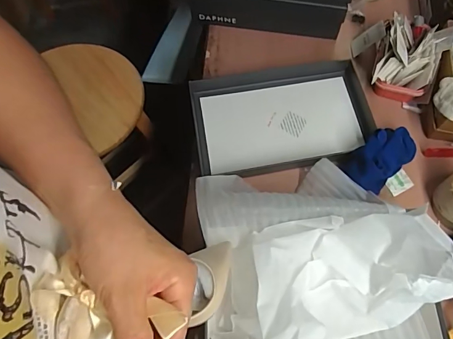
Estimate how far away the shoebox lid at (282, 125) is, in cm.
70.0
